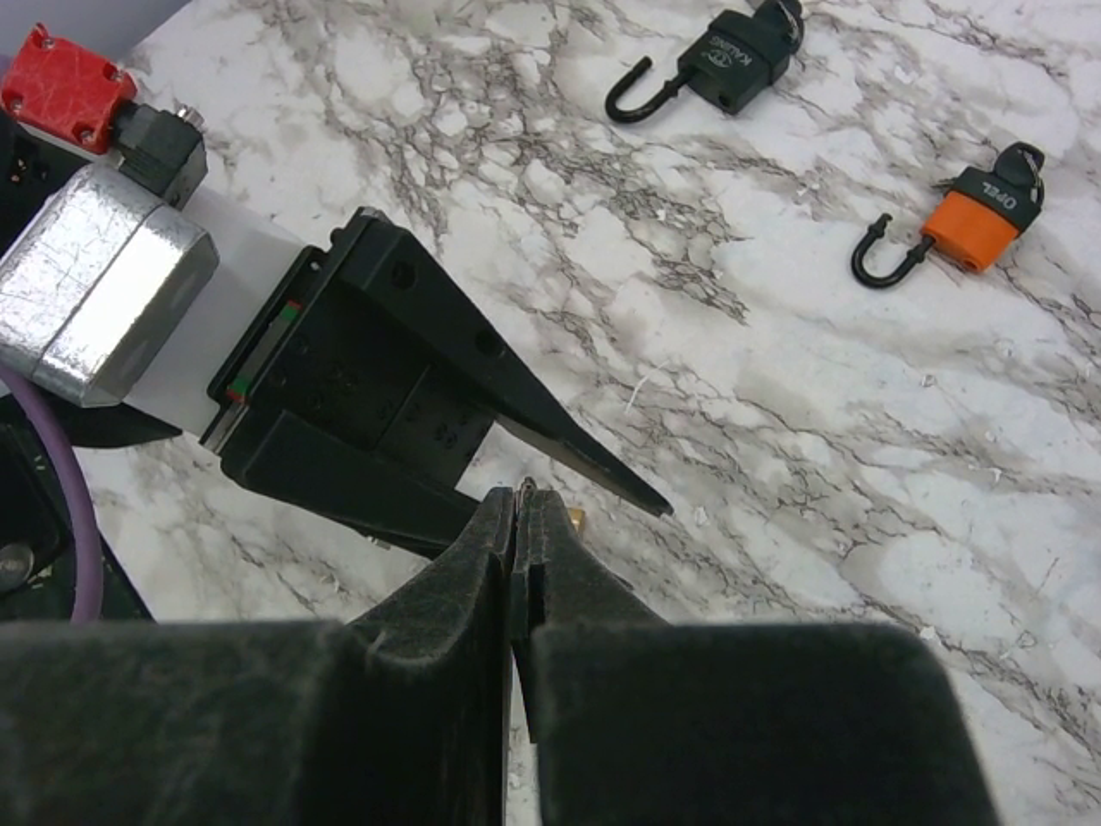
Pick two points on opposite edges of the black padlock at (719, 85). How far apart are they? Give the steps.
Actual span ≈ 5.3 cm
Edge pixels: (695, 44), (735, 112)
Span in the image = √((735 - 695)² + (112 - 44)²) = 79 px
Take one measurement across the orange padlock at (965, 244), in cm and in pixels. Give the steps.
Actual span ≈ 4.3 cm
Edge pixels: (942, 203), (980, 271)
Span in the image = √((980 - 942)² + (271 - 203)²) = 78 px
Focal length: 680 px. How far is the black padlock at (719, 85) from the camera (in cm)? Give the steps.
Distance = focal length × actual span / span in the image = 680 × 5.3 / 79 = 45.6 cm
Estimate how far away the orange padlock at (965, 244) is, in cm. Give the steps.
Distance = focal length × actual span / span in the image = 680 × 4.3 / 78 = 37.5 cm
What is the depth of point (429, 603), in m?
0.084
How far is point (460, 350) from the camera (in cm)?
19.2
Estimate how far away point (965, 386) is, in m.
0.363
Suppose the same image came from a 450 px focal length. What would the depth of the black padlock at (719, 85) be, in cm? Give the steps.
Distance = focal length × actual span / span in the image = 450 × 5.3 / 79 = 30.2 cm
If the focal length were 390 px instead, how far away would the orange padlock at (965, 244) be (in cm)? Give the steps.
Distance = focal length × actual span / span in the image = 390 × 4.3 / 78 = 21.5 cm
